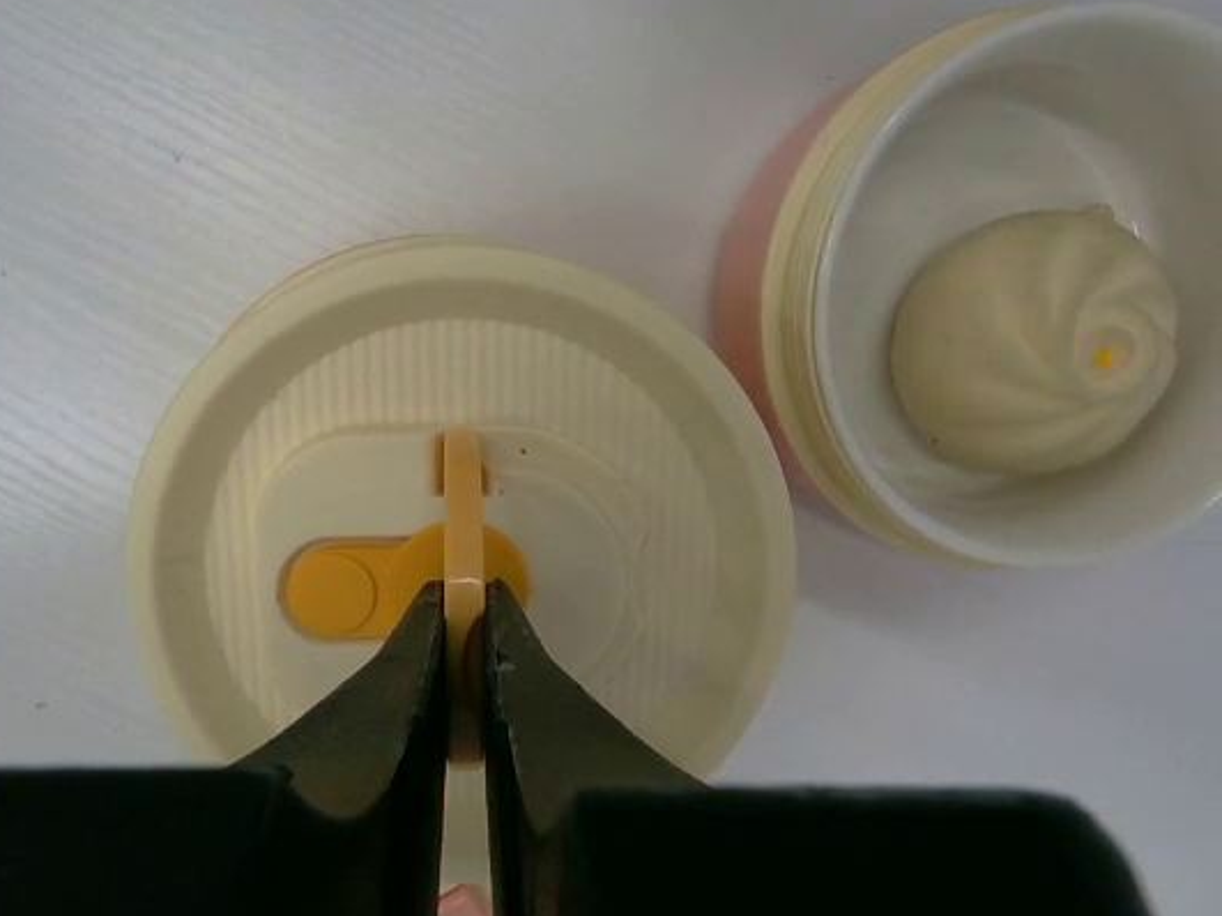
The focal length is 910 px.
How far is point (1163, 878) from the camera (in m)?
0.269
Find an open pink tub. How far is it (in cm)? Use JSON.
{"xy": [774, 272], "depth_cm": 18.2}
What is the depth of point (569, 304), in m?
0.142
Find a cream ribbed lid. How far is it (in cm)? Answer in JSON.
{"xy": [327, 456], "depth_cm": 15.3}
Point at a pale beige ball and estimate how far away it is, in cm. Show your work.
Pixel: (1036, 341)
Opposite edges: (1020, 215), (1046, 474)
Span in pixels = √((1046 - 1020)² + (474 - 215)²) = 260 px
Physical span ≈ 5.6 cm
Distance from the camera = focal length × physical span / span in pixels = 910 × 5.6 / 260 = 19.6 cm
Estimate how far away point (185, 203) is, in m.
0.211
